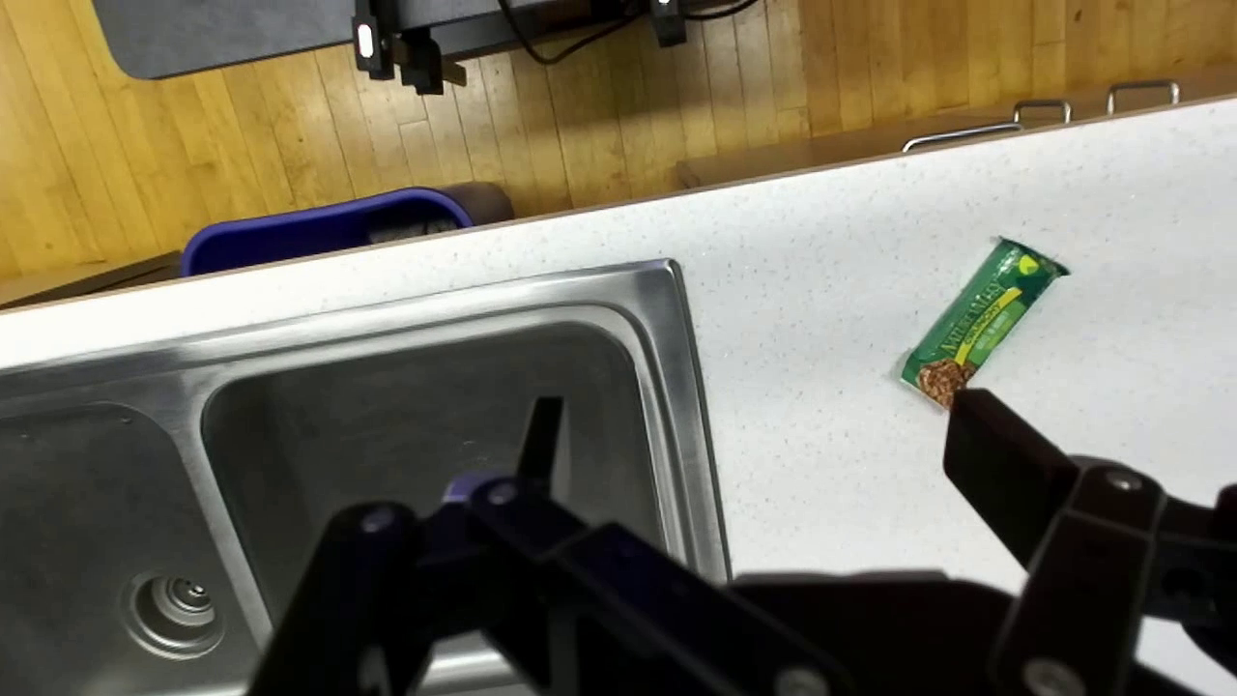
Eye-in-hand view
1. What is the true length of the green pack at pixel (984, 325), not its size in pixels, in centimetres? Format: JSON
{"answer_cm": 12.8}
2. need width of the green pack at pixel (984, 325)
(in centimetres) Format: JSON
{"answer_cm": 4.5}
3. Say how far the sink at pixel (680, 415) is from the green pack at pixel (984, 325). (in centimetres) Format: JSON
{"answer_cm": 23.3}
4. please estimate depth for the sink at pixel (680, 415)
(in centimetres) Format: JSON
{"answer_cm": 55.7}
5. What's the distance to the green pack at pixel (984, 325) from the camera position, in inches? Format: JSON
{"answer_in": 20.2}
